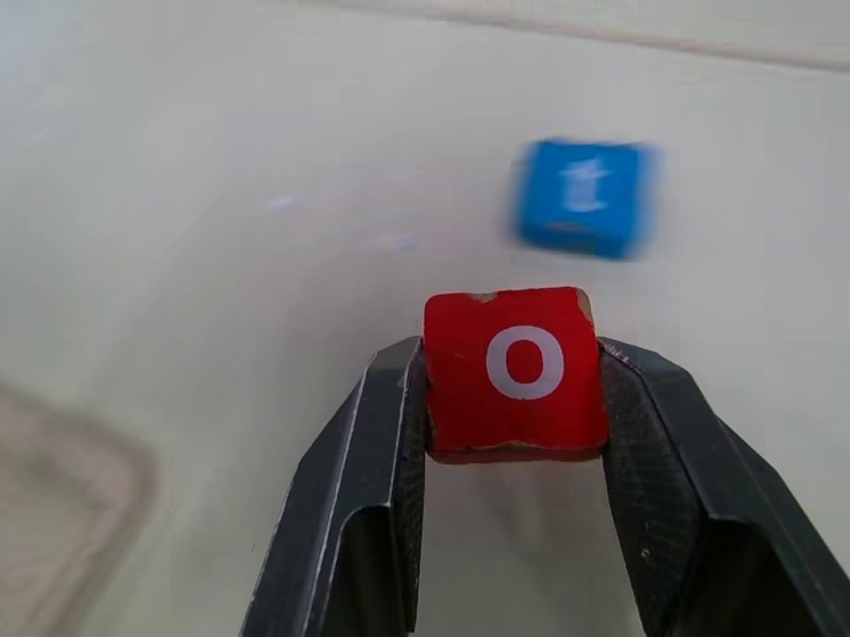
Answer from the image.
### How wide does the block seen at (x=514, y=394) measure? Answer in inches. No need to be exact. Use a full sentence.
To fit around the block seen at (x=514, y=394), the fingers should spread 1 inch.

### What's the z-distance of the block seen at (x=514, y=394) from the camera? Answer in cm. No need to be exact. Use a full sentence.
The block seen at (x=514, y=394) is at a depth of 9 centimeters.

